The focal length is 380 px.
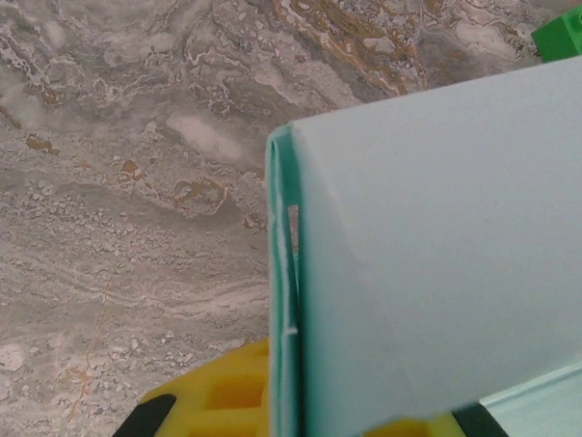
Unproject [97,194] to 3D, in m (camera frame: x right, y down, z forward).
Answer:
(-0.078, -0.010, 0.155)

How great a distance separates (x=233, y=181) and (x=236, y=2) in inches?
3.19

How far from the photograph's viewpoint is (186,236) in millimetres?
162

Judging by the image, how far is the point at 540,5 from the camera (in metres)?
0.207

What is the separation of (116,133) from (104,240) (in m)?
0.044

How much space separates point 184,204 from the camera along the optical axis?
0.532 ft

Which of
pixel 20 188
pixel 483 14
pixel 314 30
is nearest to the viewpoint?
pixel 20 188

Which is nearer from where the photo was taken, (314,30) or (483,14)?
(314,30)

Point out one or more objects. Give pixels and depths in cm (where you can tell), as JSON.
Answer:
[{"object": "box", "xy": [452, 252]}, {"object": "green brick", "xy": [570, 27], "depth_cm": 18.8}]

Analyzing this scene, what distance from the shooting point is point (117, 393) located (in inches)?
6.09

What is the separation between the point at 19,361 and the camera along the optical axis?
5.80 inches

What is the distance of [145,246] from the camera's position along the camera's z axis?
0.158 metres

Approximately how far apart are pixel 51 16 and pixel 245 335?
0.153m

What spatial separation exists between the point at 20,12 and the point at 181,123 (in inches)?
2.88

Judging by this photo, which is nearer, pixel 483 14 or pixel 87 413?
pixel 87 413

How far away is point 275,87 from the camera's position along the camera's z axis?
172 millimetres

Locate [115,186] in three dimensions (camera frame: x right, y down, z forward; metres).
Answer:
(-0.072, -0.013, 0.156)

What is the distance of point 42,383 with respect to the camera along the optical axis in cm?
14.9
